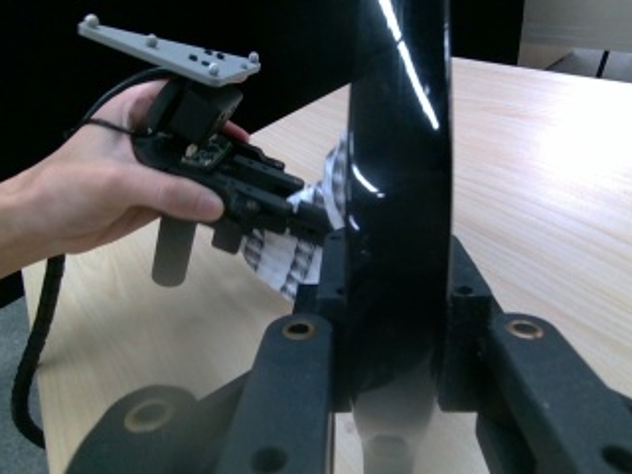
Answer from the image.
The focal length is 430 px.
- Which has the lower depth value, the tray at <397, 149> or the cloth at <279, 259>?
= tray
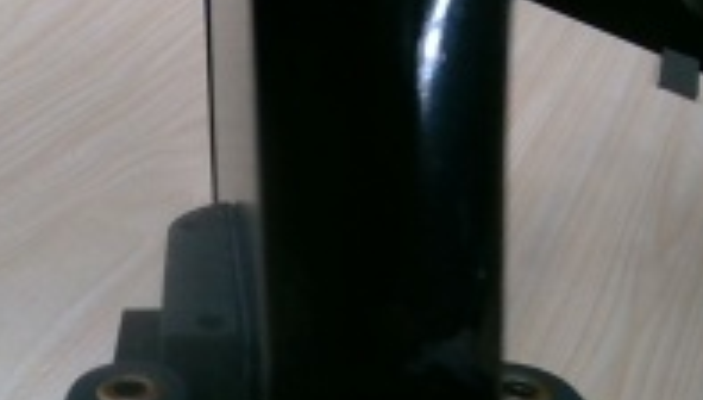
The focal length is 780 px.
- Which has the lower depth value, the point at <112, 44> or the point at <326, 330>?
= point at <326, 330>
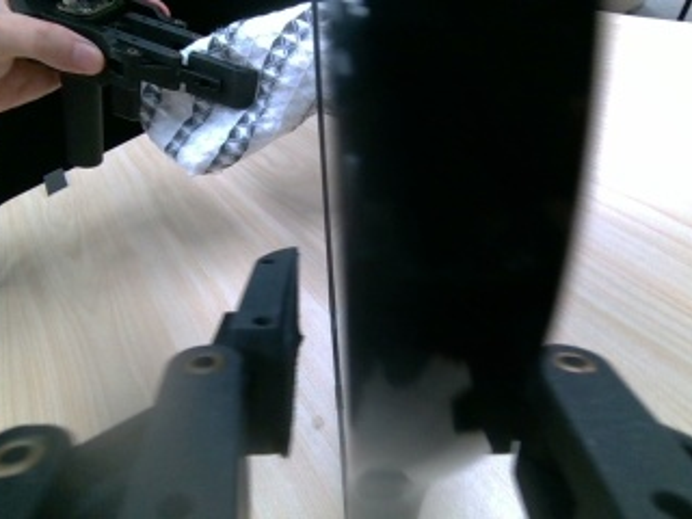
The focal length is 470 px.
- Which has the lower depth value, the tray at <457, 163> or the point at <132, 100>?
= tray at <457, 163>
